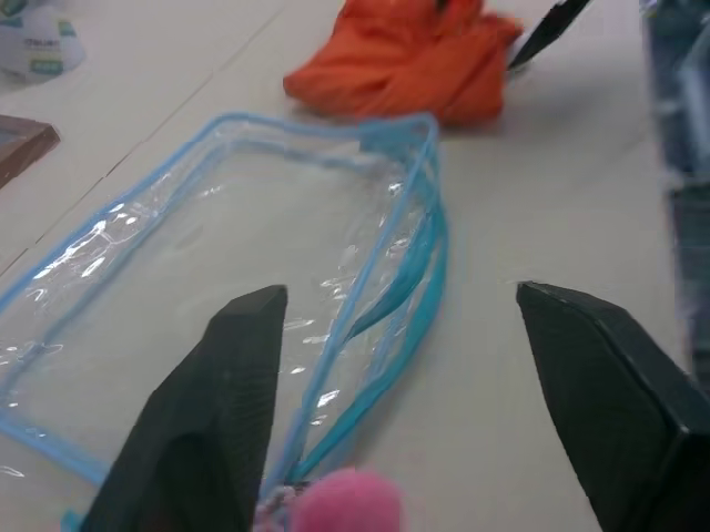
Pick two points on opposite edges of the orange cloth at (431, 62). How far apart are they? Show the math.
Real size ≈ 16.1 cm
Edge pixels: (307, 62), (506, 62)
Size in pixels = 506 - 307 = 199 px
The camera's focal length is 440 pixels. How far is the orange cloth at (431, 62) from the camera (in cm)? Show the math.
Depth = focal length × real size / size in pixels = 440 × 16.1 / 199 = 35.6 cm
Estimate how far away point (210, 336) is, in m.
0.073
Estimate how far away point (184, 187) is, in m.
0.318
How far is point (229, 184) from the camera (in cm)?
31.7
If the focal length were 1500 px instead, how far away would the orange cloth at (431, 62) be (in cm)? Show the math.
Depth = focal length × real size / size in pixels = 1500 × 16.1 / 199 = 121.4 cm
